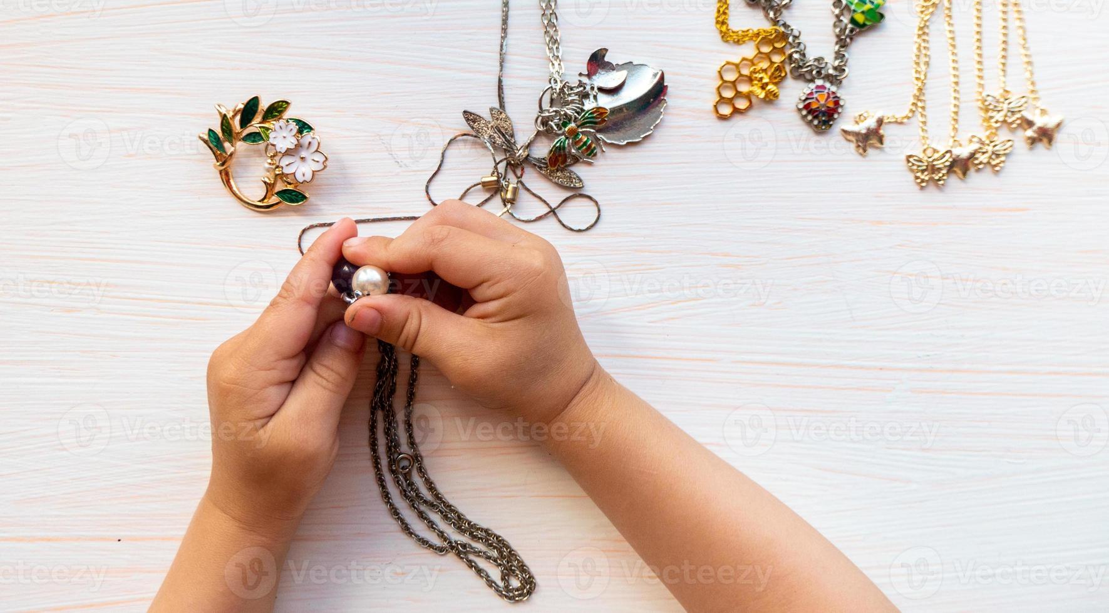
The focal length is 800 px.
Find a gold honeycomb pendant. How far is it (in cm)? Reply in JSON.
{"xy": [752, 77], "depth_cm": 29.9}
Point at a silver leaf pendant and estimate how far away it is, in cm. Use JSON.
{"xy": [625, 97], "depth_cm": 29.1}
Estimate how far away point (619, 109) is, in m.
0.29
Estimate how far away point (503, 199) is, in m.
0.29
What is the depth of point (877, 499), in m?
0.29
